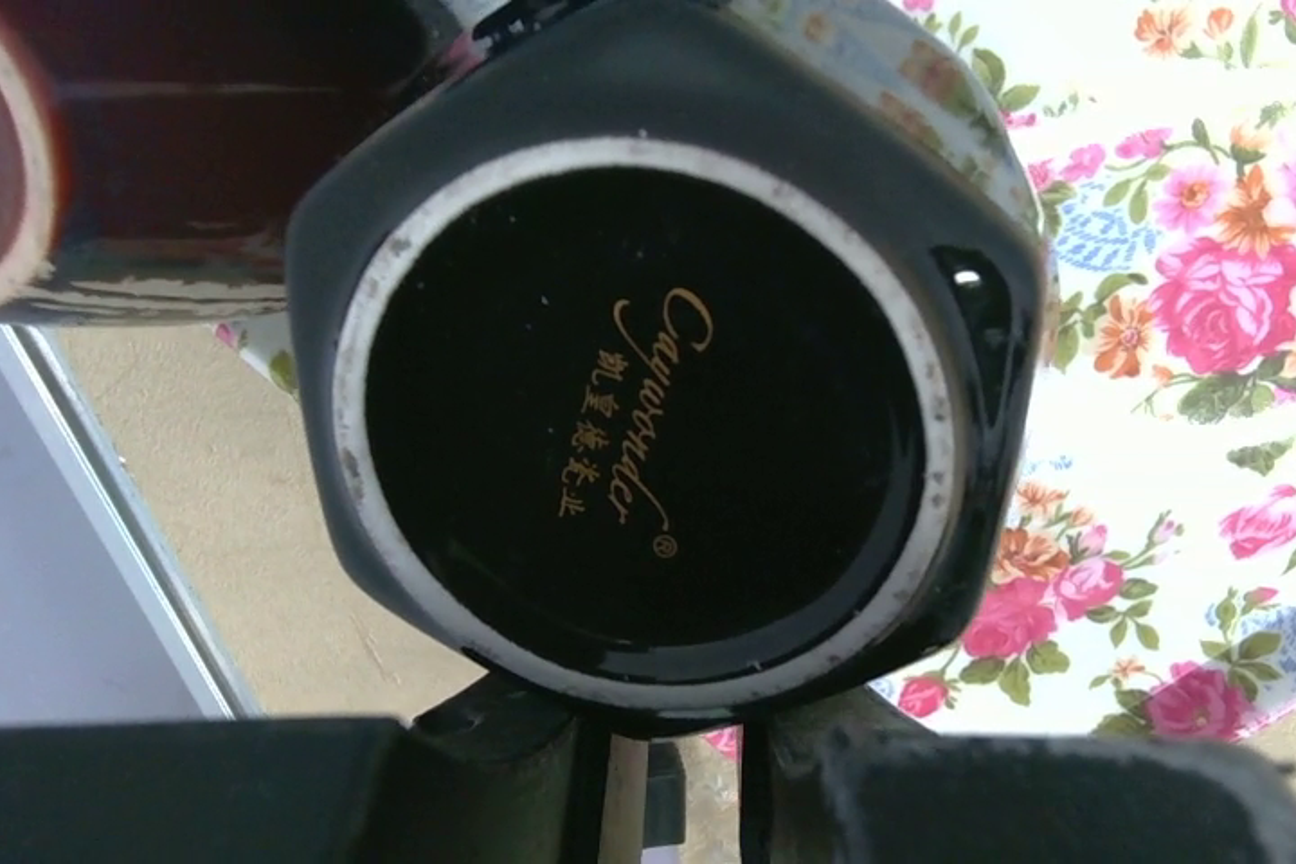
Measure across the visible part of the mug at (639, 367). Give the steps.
True size ≈ 7.2 cm
Edges: (297, 367), (1035, 367)
Apparent size = 1035 − 297 = 738 px
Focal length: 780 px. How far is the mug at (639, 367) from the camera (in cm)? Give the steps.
Distance from the camera = focal length × true size ÷ apparent size = 780 × 7.2 ÷ 738 = 7.6 cm
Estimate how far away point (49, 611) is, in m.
0.23
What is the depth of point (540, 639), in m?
0.08
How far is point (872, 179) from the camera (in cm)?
6.6
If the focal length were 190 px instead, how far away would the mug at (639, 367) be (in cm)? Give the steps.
Distance from the camera = focal length × true size ÷ apparent size = 190 × 7.2 ÷ 738 = 1.9 cm
